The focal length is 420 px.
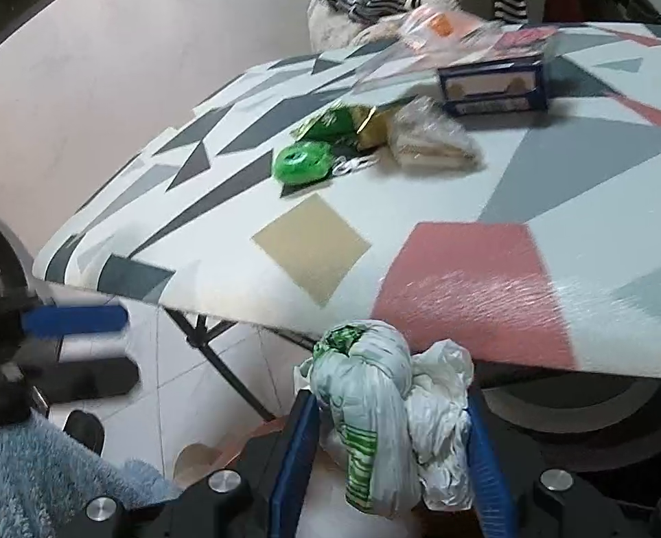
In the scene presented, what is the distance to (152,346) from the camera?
1.092 m

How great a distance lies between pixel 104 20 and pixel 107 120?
1.029 ft

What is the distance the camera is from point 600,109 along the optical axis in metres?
0.237

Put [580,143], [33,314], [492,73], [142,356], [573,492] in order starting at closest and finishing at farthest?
[573,492]
[33,314]
[580,143]
[492,73]
[142,356]

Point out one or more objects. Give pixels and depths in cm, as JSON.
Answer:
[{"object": "crumpled bag", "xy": [383, 407], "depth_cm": 10.6}]

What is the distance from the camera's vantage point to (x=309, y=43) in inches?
46.06

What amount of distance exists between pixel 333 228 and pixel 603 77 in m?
0.274

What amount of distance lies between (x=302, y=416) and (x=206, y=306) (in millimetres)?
149

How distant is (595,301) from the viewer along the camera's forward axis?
0.134 m

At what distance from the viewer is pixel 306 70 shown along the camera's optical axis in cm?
62.1

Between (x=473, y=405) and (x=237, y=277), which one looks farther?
(x=237, y=277)

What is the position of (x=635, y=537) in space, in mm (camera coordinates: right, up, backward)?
(54, -49, -50)

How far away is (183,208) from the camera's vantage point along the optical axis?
1.141 ft

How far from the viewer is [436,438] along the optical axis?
100mm

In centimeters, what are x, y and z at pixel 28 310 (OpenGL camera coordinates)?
(-15.9, -1.8, -17.8)

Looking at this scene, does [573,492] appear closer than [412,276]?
Yes

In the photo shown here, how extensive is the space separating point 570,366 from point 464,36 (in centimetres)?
24.5

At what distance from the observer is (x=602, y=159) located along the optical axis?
7.60 inches
